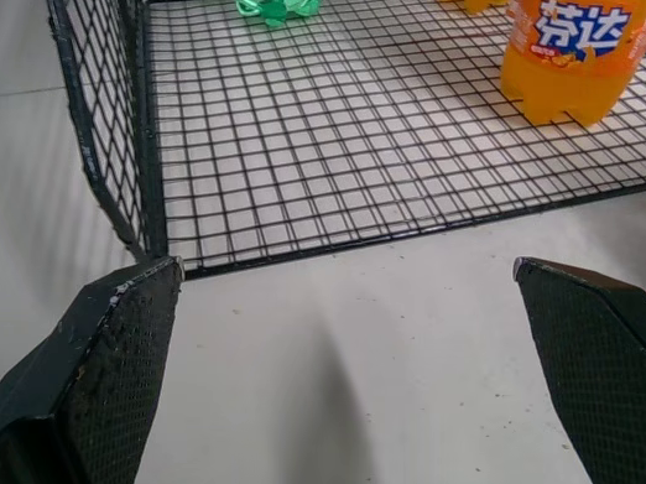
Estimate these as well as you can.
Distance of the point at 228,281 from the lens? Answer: It's about 18.1cm away.
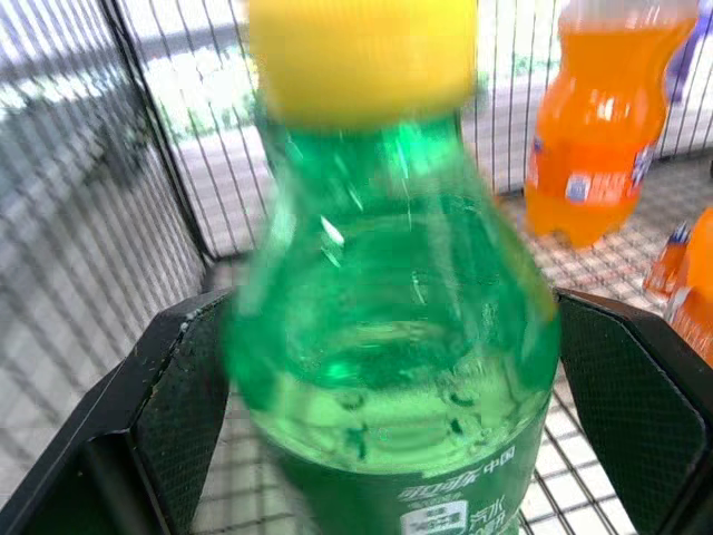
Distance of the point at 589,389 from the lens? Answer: It's about 8.2cm away.
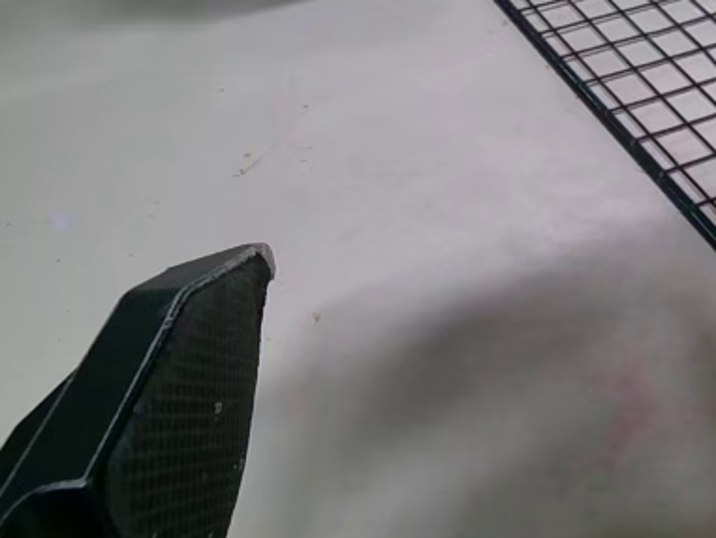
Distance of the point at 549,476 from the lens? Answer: It's about 13.3cm away.
